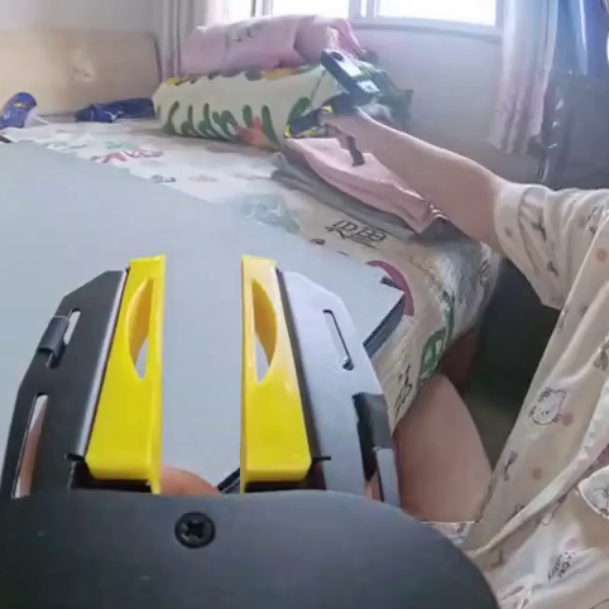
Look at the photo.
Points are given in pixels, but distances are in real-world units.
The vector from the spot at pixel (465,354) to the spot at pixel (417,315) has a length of 28.6 inches.
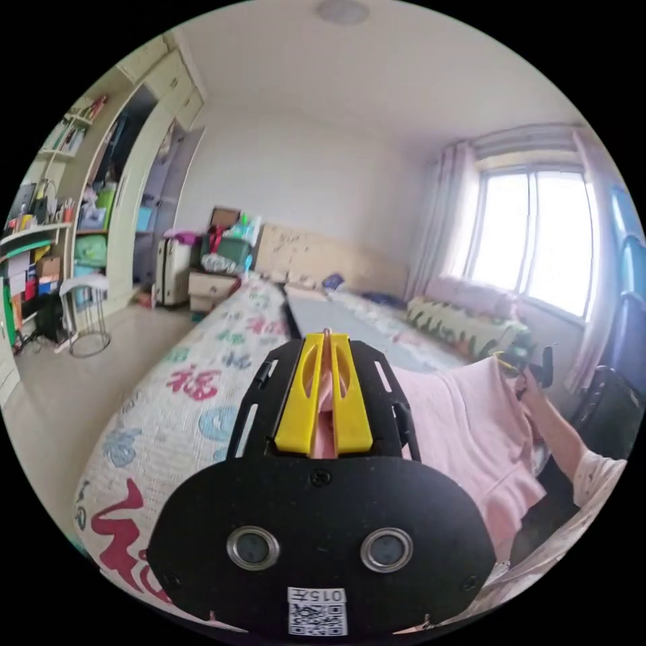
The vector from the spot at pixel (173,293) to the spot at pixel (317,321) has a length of 70.4 inches.
